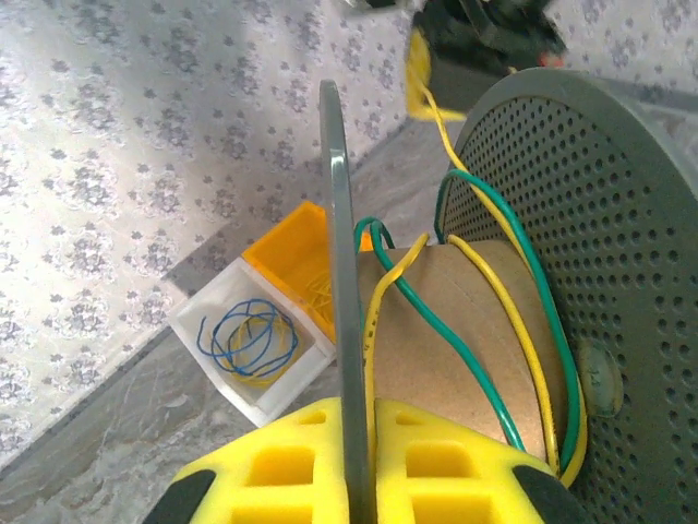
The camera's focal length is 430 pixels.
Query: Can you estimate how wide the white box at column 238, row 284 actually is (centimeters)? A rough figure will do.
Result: approximately 12 cm
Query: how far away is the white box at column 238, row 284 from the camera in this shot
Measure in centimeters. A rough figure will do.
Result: approximately 57 cm
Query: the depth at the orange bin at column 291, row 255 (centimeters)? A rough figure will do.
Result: approximately 61 cm
